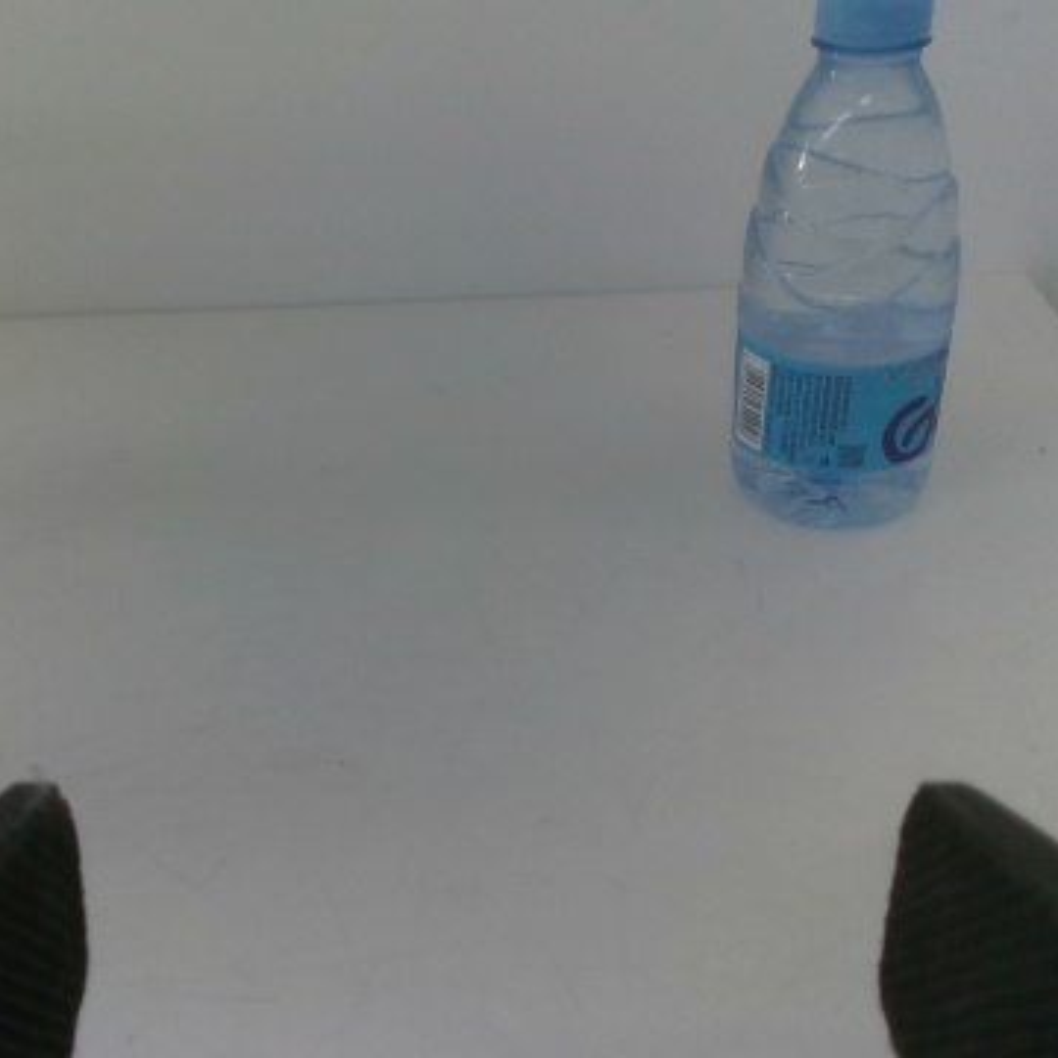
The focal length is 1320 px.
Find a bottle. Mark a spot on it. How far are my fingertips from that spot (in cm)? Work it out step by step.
Where the fingertips would meet: pixel (477, 894), depth ≈ 11.9 cm
Bottle: pixel (856, 251), depth ≈ 39.3 cm
Ahead = object depth - fingertip depth = 39.3 - 11.9 = 27.4 cm
Right of the fingertips ≈ 12.9 cm
Down from the fingertips ≈ -11.6 cm
Distance = √(ahead² + right² + down²) = √(27.4² + 12.9² + (-11.6)²) = 32.4 cm
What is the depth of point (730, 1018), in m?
0.282
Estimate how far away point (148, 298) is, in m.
0.646
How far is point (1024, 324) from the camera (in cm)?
56.5
